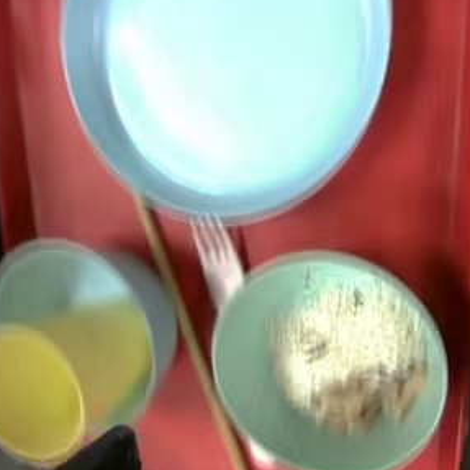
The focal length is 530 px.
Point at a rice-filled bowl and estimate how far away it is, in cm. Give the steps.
Pixel: (329, 372)
Opposite edges: (213, 366), (446, 366)
Apparent size = 446 - 213 = 233 px
Real size ≈ 12.6 cm
Distance from the camera = focal length · real size / apparent size = 530 · 12.6 / 233 = 28.7 cm
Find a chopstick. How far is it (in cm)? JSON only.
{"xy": [231, 446], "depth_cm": 34.2}
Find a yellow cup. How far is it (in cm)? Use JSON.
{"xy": [58, 370], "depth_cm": 27.8}
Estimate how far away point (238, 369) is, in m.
0.304
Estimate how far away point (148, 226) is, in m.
0.324
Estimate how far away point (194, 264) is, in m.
0.324
